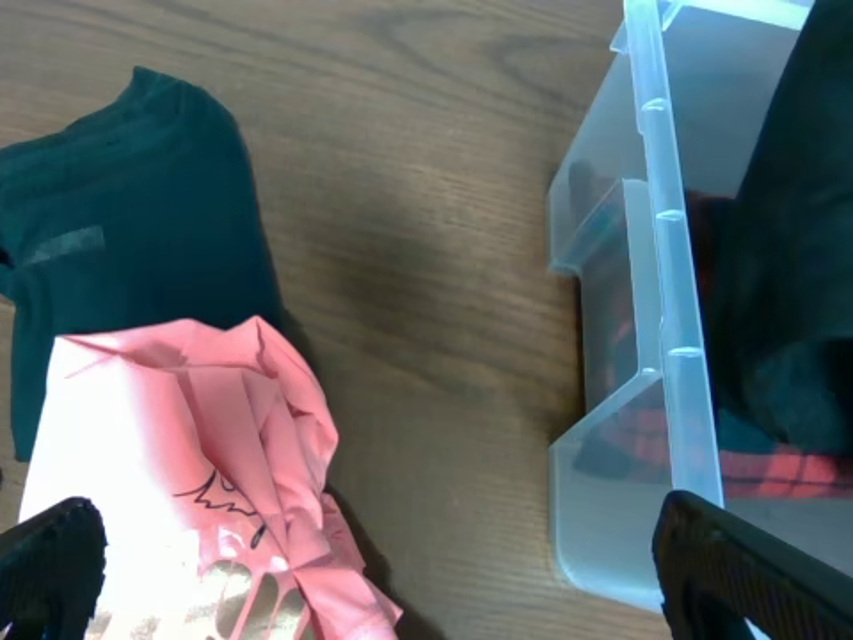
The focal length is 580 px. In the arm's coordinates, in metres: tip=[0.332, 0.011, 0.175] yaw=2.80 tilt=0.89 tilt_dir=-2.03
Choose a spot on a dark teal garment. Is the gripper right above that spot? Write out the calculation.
Dark teal garment: at (111, 214)
Going straight down, the gripper lands at: (309, 555)
Error right in the picture ≈ -0.105 m
Error up in the picture ≈ 0.155 m
Picture right, in the arm's axes = (cos(yaw), sin(yaw)) = (cos(2.80), sin(2.80)) = (-0.942, 0.335)
Picture up, in the arm's axes = (-sin(yaw), cos(yaw)) = (-0.335, -0.942)
Move = error right × picture right + error up × picture up = -0.105 × (-0.942, 0.335) + 0.155 × (-0.335, -0.942) = (0.047, -0.181) m
Target = tip + move = (0.332, 0.011) + (0.047, -0.181) = (0.379, -0.170) m
Length of the move = √(0.047² + (-0.181)²) = 0.187 m
Lined up (within 0.02 m)? 0.187 ≥ 0.02, so no
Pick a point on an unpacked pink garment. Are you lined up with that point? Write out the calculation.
Unpacked pink garment: at (191, 438)
Going straight down, the gripper lands at: (309, 555)
Error right in the picture ≈ -0.047 m
Error up in the picture ≈ 0.040 m
Picture right, in the arm's axes = (cos(yaw), sin(yaw)) = (cos(2.80), sin(2.80)) = (-0.942, 0.335)
Picture up, in the arm's axes = (-sin(yaw), cos(yaw)) = (-0.335, -0.942)
Move = error right × picture right + error up × picture up = -0.047 × (-0.942, 0.335) + 0.040 × (-0.335, -0.942) = (0.031, -0.053) m
Target = tip + move = (0.332, 0.011) + (0.031, -0.053) = (0.363, -0.042) m
Length of the move = √(0.031² + (-0.053)²) = 0.061 m
Lined up (within 0.02 m)? 0.061 ≥ 0.02, so no
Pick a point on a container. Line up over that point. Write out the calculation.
Container: at (665, 141)
Going straight down, the gripper lands at: (309, 555)
Error right in the picture ≈ 0.106 m
Error up in the picture ≈ 0.126 m
Picture right, in the arm's axes = (cos(yaw), sin(yaw)) = (cos(2.80), sin(2.80)) = (-0.942, 0.335)
Picture up, in the arm's axes = (-sin(yaw), cos(yaw)) = (-0.335, -0.942)
Move = error right × picture right + error up × picture up = 0.106 × (-0.942, 0.335) + 0.126 × (-0.335, -0.942) = (-0.142, -0.083) m
Target = tip + move = (0.332, 0.011) + (-0.142, -0.083) = (0.190, -0.072) m
Length of the move = √((-0.142)² + (-0.083)²) = 0.164 m
Lined up before the move (within 0.02 m)? 0.164 ≥ 0.02, so no
